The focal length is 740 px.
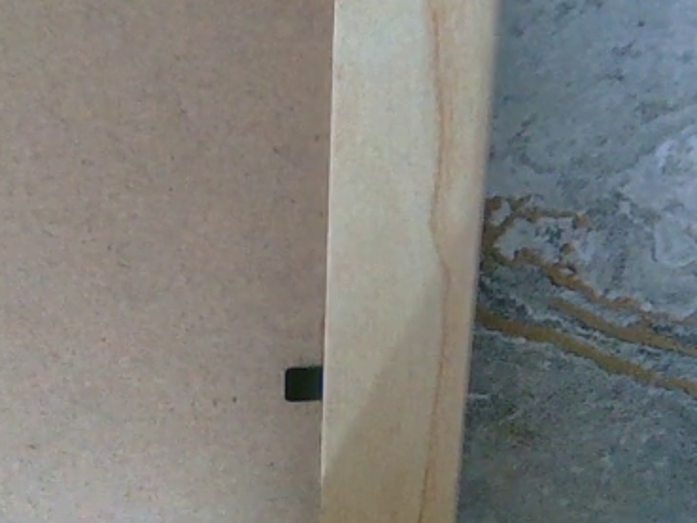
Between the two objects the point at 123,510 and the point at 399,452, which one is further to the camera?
the point at 123,510

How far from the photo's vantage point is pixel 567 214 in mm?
84

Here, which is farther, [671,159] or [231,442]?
[231,442]

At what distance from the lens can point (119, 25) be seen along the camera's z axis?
0.309 feet

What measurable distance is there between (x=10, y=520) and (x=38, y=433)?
16mm

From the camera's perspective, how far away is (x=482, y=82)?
75 millimetres

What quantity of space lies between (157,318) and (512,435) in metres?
0.049

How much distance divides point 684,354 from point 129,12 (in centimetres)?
7.9

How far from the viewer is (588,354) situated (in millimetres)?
87

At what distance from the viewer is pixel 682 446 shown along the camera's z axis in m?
0.087

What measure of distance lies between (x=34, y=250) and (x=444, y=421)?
0.061 metres

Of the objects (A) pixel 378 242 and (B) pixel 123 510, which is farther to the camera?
(B) pixel 123 510

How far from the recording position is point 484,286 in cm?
8.8

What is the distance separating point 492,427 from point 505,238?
24 mm

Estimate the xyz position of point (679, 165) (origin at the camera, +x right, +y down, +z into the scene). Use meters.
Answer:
(0.036, -0.011, 0.081)

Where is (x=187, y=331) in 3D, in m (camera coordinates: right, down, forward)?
(-0.022, 0.009, 0.099)

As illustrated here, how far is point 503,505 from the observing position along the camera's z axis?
9.3 cm

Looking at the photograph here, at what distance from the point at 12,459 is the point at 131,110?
5.5 cm

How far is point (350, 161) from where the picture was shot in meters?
0.078

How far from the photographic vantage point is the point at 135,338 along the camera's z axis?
10.1 centimetres

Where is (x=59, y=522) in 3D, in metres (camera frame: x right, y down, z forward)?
(-0.044, 0.039, 0.109)
